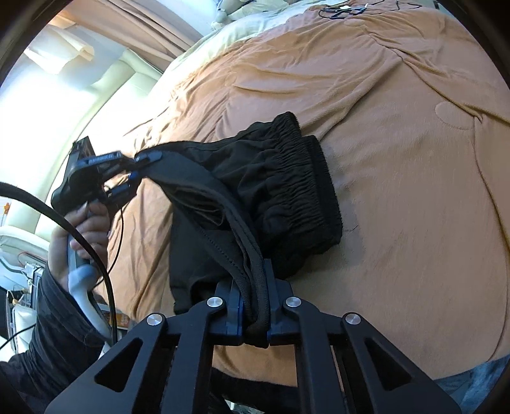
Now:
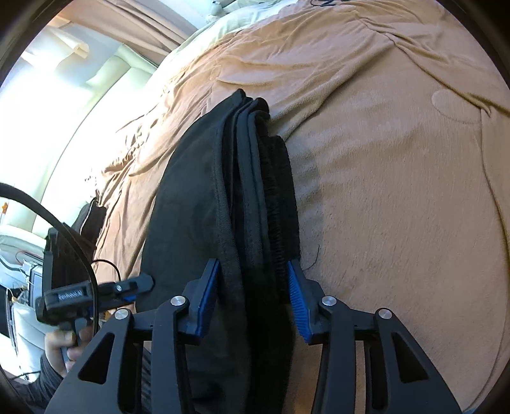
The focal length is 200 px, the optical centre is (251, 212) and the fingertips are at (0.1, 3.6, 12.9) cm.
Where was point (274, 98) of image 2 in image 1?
[301, 105]
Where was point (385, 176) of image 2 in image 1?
[401, 171]
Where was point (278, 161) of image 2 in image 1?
[316, 156]
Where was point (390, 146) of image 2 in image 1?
[404, 149]
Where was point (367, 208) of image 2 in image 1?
[390, 199]
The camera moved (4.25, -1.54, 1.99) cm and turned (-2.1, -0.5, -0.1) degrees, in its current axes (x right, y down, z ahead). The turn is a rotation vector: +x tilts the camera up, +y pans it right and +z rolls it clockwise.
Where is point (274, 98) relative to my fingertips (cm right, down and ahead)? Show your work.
Same point in image 1: (301, 105)
Lens distortion: too large to triangulate
Depth ≈ 23.3 cm
Right of the camera ≈ 3.1 cm
Down from the camera ≈ -15.2 cm
Offset = (right, down, depth) − fingertips = (3.1, -15.2, 23.3) − (0.1, 3.6, 12.9) = (3.0, -18.8, 10.4) cm
Between the fingers? no
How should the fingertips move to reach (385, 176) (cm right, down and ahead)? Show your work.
Same point in image 1: (401, 171)
Lens distortion: too large to triangulate
Depth ≈ 11.2 cm
Right of the camera ≈ 9.1 cm
Down from the camera ≈ -2.5 cm
Offset = (right, down, depth) − fingertips = (9.1, -2.5, 11.2) − (0.1, 3.6, 12.9) = (9.0, -6.1, -1.7) cm
Between the fingers? no
